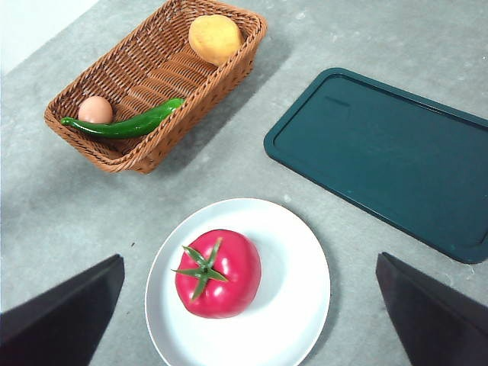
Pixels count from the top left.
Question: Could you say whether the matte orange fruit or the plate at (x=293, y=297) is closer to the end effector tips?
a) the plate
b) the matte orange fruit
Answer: a

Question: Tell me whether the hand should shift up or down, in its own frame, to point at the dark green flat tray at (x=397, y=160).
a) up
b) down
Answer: b

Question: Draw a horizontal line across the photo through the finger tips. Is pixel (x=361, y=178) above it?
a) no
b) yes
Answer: b

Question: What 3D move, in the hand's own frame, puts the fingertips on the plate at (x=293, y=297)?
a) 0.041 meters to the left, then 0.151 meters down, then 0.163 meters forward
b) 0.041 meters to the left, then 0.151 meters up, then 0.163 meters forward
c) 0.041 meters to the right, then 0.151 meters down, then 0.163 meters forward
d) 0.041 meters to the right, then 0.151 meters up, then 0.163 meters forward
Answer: c

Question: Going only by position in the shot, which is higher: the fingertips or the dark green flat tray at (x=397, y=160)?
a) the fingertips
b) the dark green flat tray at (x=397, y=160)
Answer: b

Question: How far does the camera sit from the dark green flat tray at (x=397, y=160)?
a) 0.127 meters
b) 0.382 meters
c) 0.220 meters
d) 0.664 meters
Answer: b

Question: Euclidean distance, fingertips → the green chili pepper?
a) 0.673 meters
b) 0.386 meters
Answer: b

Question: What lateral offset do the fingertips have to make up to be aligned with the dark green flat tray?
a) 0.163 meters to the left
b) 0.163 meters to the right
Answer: b

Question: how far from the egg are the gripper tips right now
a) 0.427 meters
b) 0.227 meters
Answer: a

